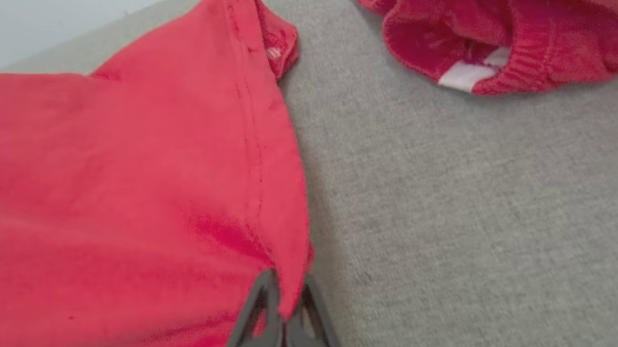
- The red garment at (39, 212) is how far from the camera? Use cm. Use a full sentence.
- The red garment at (39, 212) is at a depth of 16.9 centimetres.
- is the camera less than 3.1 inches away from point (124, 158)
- No
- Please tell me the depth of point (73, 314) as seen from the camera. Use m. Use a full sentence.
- Point (73, 314) sits 0.139 metres from the camera.
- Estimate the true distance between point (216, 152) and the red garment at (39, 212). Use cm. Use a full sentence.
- As the crow flies, point (216, 152) to the red garment at (39, 212) is 7.7 centimetres.
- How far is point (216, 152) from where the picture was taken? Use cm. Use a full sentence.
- The distance from the camera to point (216, 152) is 17.0 centimetres.
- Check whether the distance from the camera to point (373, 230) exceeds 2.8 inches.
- Yes
